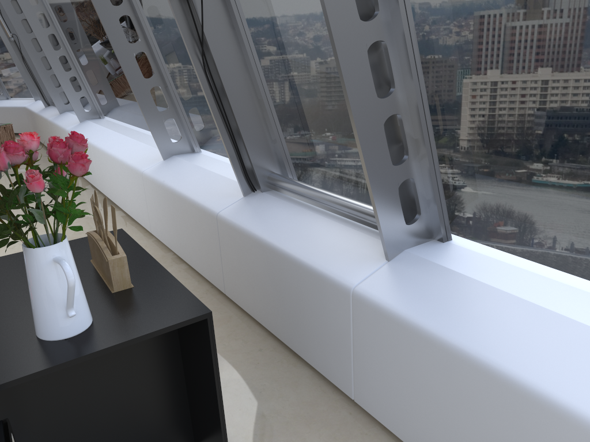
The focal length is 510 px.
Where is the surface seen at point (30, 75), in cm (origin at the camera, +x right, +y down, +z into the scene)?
(-493, -271, 952)

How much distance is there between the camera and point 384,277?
85.8 inches

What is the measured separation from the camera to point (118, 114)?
6496 mm

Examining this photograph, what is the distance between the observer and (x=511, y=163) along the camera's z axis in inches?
72.4

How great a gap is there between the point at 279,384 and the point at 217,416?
2.89ft

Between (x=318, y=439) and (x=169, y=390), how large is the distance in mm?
704

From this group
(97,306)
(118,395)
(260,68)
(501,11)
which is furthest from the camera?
(260,68)

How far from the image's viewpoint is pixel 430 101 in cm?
201

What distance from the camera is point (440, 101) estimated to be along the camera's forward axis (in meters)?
1.97

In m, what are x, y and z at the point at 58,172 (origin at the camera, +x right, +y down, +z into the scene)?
(-0.70, -0.14, 1.52)

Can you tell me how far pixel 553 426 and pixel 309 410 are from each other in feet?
3.90

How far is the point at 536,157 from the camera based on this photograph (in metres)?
1.74

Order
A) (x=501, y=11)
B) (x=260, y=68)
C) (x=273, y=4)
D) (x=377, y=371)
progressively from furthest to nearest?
(x=260, y=68), (x=273, y=4), (x=377, y=371), (x=501, y=11)

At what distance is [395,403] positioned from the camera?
210cm

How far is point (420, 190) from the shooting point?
226 cm

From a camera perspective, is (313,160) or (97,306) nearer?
(97,306)

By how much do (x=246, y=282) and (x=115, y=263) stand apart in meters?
1.41

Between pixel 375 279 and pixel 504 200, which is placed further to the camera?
pixel 375 279

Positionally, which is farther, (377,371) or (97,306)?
(377,371)

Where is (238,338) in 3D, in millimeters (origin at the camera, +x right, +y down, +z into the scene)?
(-336, 698, 3027)

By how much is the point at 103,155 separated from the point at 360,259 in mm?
4149

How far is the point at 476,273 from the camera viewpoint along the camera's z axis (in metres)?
2.04

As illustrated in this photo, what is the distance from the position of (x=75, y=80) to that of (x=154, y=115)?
13.6 ft
